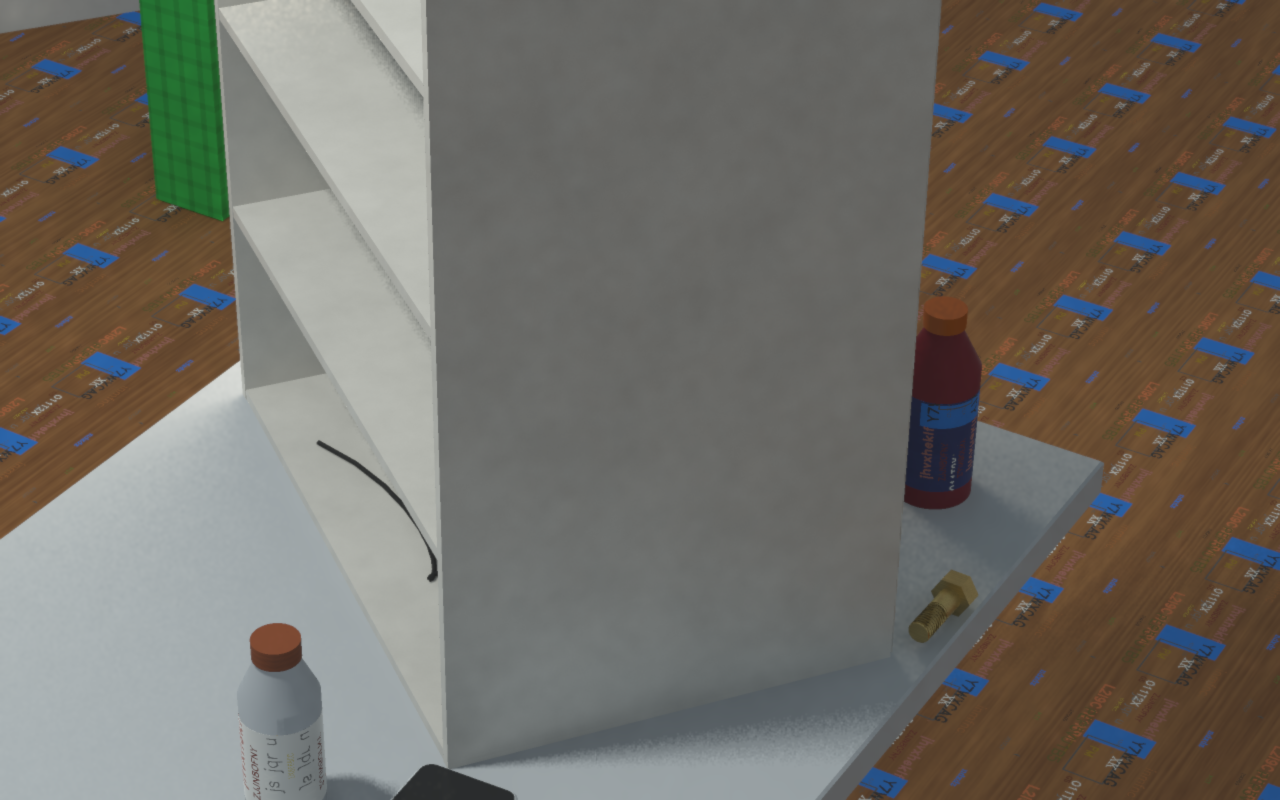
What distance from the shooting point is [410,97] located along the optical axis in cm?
191.4

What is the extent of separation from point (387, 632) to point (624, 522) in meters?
0.229

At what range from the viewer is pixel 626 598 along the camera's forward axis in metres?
1.834

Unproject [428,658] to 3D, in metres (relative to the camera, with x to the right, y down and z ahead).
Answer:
(-0.136, 0.167, 1.928)

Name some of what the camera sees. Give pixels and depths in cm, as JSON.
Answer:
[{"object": "bottle", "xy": [281, 720], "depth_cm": 174.9}]

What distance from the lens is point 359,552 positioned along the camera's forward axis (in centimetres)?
202.3

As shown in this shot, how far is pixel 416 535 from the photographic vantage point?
2.040 meters

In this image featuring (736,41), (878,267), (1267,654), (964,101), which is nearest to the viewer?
(736,41)

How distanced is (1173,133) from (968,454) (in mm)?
1880

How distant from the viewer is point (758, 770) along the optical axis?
1.853 meters

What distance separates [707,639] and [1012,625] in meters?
1.162

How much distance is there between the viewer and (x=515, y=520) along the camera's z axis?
1768 mm

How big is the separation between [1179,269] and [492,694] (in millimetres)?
1919

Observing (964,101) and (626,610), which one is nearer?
(626,610)

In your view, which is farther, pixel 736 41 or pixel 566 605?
pixel 566 605

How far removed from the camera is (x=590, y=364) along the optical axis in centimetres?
172.9

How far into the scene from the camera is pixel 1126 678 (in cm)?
292.1

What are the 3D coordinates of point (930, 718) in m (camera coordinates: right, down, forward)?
(0.278, 0.305, 2.866)
